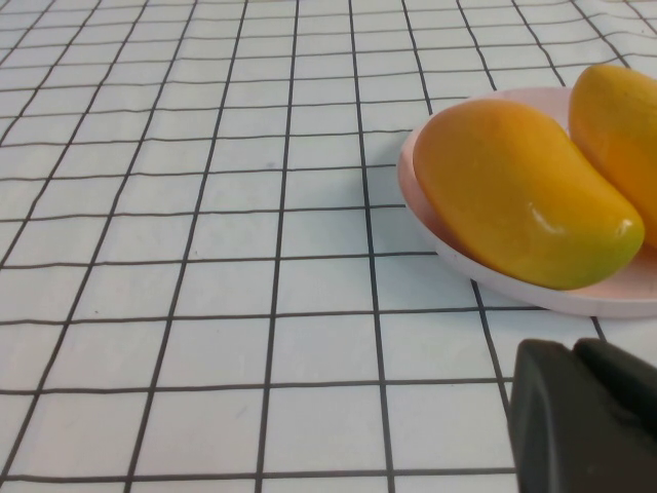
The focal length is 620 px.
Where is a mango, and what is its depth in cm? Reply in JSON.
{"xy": [532, 213], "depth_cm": 25.5}
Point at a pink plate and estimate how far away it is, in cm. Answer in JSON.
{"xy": [626, 295], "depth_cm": 28.5}
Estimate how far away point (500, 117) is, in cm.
28.7
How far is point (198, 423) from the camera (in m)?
0.252
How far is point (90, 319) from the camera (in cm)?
29.8
